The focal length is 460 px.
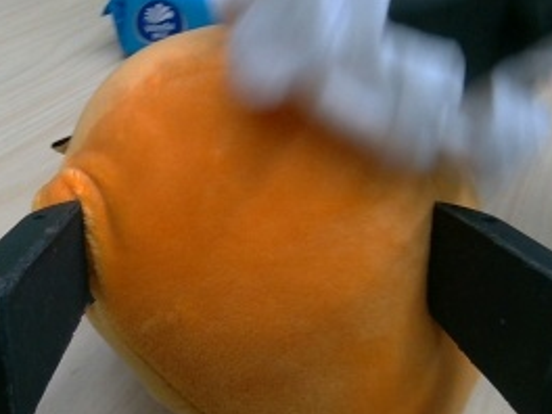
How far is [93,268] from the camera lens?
0.287ft

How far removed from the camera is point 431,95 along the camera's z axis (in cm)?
7.2

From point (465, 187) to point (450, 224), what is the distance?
0.014m

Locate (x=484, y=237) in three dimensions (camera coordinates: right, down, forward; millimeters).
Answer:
(35, 5, 82)

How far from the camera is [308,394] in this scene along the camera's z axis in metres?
0.097

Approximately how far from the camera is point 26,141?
23.5cm

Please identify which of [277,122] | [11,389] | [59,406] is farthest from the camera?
[59,406]

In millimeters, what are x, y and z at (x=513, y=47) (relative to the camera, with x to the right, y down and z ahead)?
(37, -25, 77)

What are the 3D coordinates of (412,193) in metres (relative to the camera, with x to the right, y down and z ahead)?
(0.025, -0.003, 0.089)

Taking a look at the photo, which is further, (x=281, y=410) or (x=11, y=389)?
(x=281, y=410)

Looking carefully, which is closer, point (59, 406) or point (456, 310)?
point (456, 310)

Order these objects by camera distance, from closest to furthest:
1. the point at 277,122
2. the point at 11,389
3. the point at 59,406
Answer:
the point at 11,389
the point at 277,122
the point at 59,406

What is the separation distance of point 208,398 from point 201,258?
0.116ft

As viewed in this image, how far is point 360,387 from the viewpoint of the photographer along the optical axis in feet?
0.335

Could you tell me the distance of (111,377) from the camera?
0.153 metres

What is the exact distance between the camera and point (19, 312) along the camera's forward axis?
0.062 m

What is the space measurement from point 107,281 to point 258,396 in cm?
3.9

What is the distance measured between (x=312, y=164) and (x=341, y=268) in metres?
0.026

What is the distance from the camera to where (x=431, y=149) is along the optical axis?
7.7cm

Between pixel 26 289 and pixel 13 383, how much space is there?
1.3 centimetres

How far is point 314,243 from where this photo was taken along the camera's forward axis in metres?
0.087

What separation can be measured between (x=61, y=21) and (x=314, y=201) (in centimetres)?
35.2
